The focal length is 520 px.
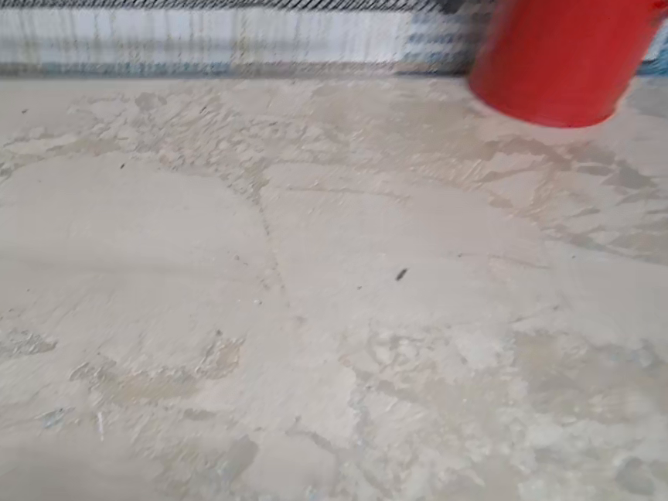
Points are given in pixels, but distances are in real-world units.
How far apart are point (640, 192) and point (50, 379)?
30.7 centimetres

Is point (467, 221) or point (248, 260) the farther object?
point (467, 221)

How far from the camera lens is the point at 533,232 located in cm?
29.0

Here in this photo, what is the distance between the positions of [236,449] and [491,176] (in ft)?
0.674

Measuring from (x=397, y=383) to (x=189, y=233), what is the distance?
0.115 m

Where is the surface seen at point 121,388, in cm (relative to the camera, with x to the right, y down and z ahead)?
(-8.2, 5.1, 18.8)

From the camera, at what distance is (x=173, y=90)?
0.349 meters

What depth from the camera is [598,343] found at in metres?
0.249

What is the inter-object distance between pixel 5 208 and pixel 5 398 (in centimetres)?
11.3

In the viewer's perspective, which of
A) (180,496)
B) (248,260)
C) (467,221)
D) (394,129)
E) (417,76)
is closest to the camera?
(180,496)

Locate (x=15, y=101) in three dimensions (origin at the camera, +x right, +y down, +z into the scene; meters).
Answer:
(-0.213, -0.096, 0.313)

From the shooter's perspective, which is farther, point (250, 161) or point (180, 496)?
point (250, 161)

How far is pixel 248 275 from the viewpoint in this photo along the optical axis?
238mm

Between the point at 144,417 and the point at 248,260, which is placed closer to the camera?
the point at 144,417

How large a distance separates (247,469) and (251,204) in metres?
0.134

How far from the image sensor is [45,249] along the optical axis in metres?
0.227

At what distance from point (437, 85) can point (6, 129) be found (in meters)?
0.291

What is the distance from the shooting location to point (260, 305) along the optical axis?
228 millimetres

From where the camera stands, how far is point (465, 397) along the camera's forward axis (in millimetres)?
219

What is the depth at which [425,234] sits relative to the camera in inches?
10.90

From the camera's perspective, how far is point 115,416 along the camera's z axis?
0.181m

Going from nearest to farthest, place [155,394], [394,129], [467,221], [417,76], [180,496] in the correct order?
[180,496], [155,394], [467,221], [394,129], [417,76]

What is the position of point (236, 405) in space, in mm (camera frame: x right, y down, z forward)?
(-38, 56, 195)
